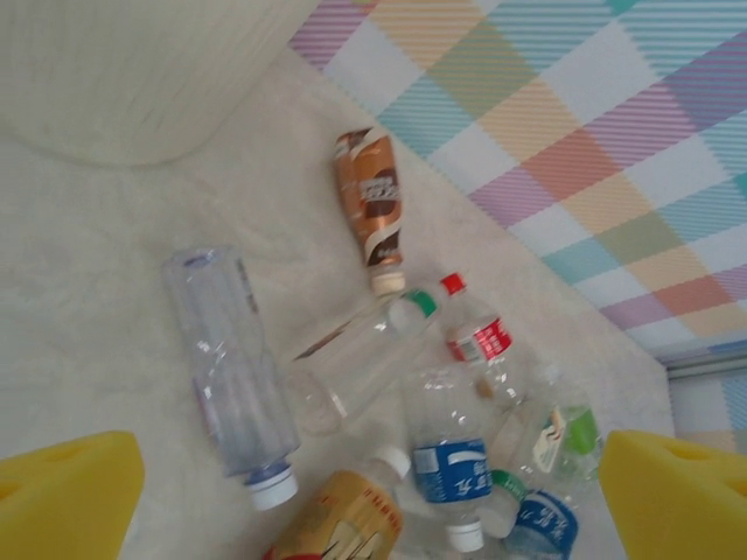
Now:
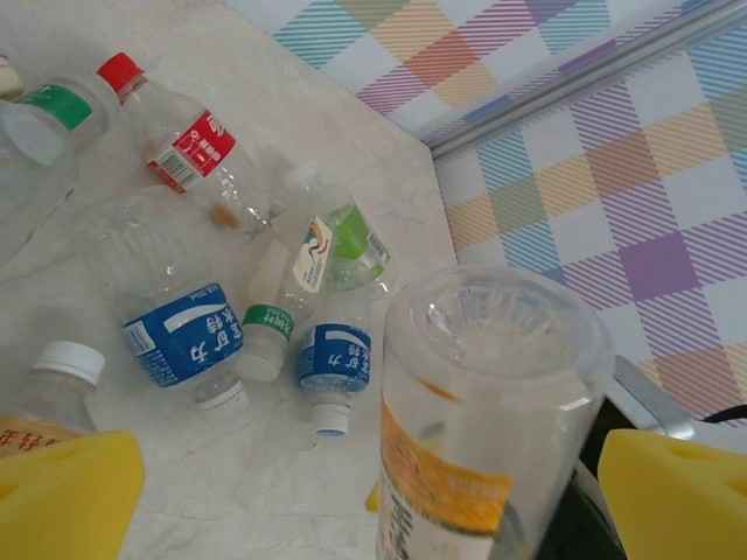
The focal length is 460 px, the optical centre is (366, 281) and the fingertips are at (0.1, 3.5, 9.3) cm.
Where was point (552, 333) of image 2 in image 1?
out of view
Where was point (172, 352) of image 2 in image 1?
[447, 478]
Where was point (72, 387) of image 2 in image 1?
[392, 477]
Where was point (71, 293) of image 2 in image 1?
[390, 415]
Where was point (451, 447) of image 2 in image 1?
out of view
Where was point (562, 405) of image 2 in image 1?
out of view
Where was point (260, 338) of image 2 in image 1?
[500, 498]
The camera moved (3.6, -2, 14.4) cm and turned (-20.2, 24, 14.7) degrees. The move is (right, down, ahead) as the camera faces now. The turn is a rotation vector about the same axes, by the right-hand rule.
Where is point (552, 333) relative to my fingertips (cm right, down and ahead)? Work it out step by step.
Same point in image 1: out of view, so can't triangulate
Depth ≈ 12.0 cm
Right of the camera = (x - centre x) * depth / focal length = (552 - 366) * 12.0 / 460 = 4.9 cm
Down from the camera = (y - centre y) * depth / focal length = (333 - 281) * 12.0 / 460 = 1.4 cm
Offset = (right, down, depth) - fingertips = (4.9, 1.4, 12.0) - (0.1, 3.5, 9.3) = (4.8, -2.1, 2.7) cm
Is that point where the fingertips would close? no
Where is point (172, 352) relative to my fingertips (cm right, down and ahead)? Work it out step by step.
Same point in image 1: (447, 478)
Lens distortion: small
Without the rotation = (447, 478) rotated by (20.2, -24, -14.7) degrees = (277, 304)
Parallax in x = 277 - 172 = 105 px
Pixels from centre = 277 - 366 = -89 px
Depth = (focal length * move right - pixels from centre * move ahead) / parallax = (460 * 3.6 - (-89) * 14.4) / 105 = (1656 - (-1281.6)) / 105 = 2937.6 / 105 = 28.0 cm
Right of the camera = (x - centre x) * depth / focal length = (172 - 366) * 28.0 / 460 = -11.8 cm
Down from the camera = (y - centre y) * depth / focal length = (352 - 281) * 28.0 / 460 = 4.3 cm
Offset = (right, down, depth) - fingertips = (-11.8, 4.3, 28.0) - (0.1, 3.5, 9.3) = (-11.9, 0.8, 18.7) cm
Is that point where the fingertips would close? no
